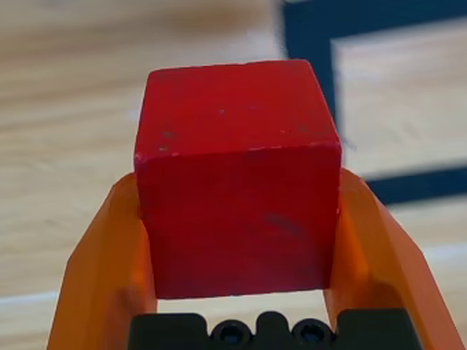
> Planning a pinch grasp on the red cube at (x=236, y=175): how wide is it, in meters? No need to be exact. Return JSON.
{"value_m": 0.04}
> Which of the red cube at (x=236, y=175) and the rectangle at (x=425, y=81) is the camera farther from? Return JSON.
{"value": "rectangle"}
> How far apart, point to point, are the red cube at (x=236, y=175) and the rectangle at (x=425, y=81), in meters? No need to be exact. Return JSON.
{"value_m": 0.13}
